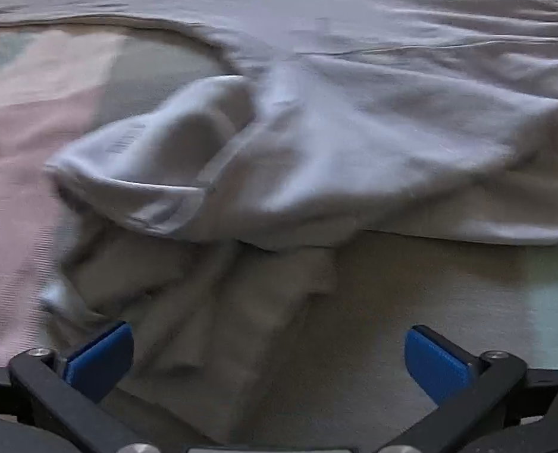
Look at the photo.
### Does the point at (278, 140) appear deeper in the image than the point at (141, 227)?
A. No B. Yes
B

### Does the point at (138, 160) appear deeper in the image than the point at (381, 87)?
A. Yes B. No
B

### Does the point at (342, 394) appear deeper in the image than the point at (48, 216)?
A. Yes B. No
B

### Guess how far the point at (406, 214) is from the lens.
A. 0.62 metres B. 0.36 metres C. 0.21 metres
C

